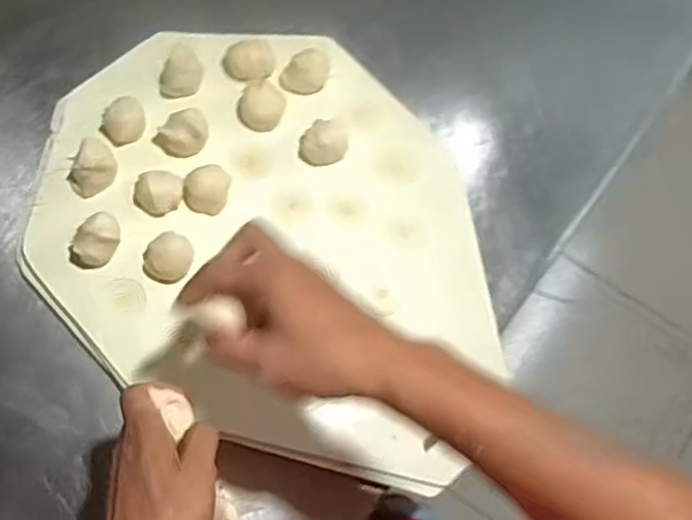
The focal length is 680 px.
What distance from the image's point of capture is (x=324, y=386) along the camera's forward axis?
411 millimetres

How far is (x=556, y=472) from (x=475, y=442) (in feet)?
0.137

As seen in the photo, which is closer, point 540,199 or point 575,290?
point 540,199

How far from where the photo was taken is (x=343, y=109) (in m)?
0.712

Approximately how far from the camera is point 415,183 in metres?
0.692

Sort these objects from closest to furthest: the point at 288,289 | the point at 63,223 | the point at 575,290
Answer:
the point at 288,289, the point at 63,223, the point at 575,290

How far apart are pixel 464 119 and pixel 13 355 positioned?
1.785 ft

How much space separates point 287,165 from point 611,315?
1146mm

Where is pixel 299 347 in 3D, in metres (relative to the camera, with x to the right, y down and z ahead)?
(-0.030, 0.053, 0.415)

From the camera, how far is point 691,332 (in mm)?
1591

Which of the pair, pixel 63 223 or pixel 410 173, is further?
pixel 410 173

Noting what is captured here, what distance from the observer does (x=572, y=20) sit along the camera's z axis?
33.61 inches

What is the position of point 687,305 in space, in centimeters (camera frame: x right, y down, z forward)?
(69.5, 9.3, 158.7)

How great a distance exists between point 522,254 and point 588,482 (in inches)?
14.84

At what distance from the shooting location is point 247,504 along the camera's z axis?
598 millimetres

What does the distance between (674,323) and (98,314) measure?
134.6 cm

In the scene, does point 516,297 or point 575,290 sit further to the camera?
point 575,290

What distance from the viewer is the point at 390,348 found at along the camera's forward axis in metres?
0.416

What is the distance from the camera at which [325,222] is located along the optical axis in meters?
0.680

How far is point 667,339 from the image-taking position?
1604 millimetres

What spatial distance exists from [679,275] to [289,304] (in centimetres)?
136.1

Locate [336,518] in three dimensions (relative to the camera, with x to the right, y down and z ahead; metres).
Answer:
(-0.012, 0.245, 0.657)

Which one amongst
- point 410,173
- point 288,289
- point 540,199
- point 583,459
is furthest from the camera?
point 540,199
